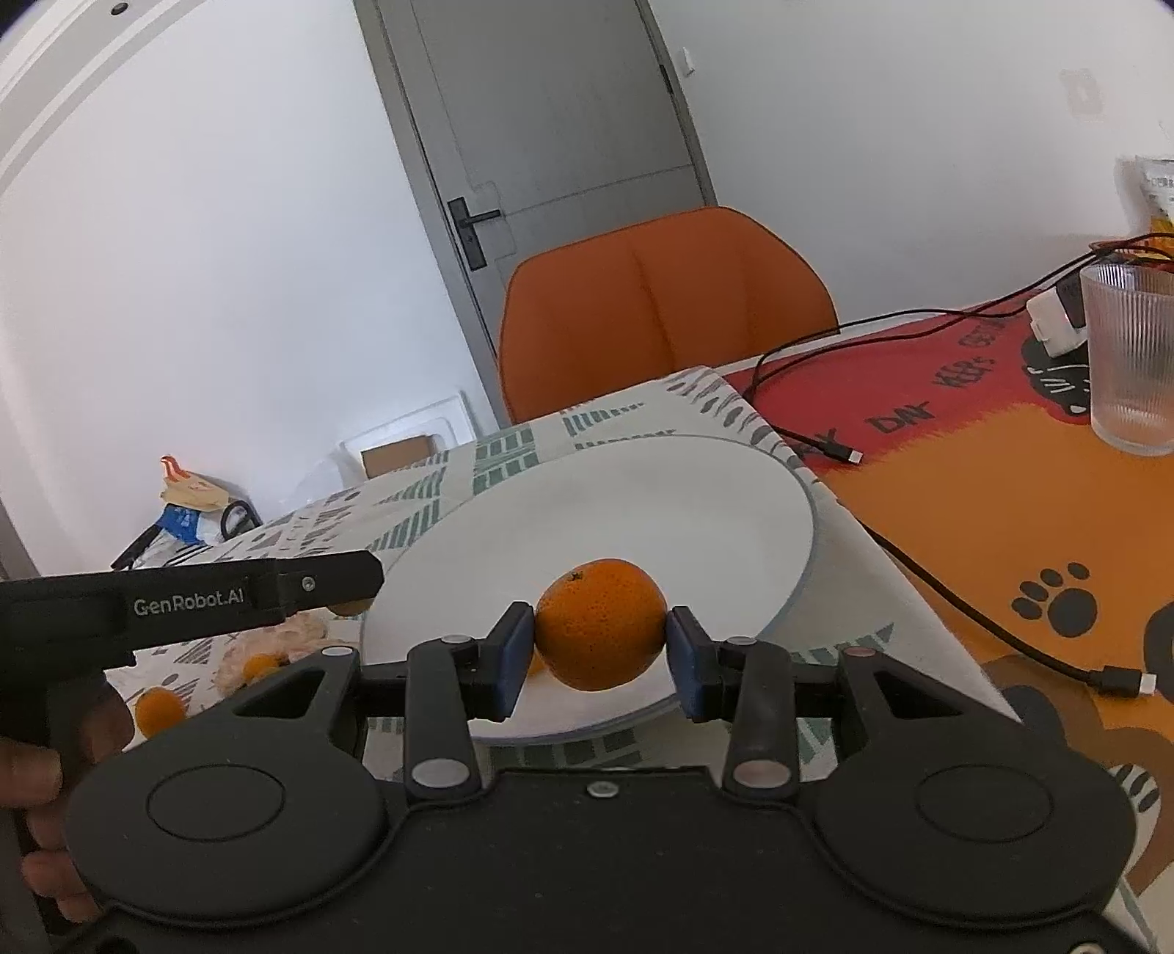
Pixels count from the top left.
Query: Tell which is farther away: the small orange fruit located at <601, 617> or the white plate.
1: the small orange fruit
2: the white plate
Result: 2
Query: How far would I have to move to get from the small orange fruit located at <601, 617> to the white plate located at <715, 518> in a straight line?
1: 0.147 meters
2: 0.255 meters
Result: 1
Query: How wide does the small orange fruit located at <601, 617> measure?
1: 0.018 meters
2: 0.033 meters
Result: 2
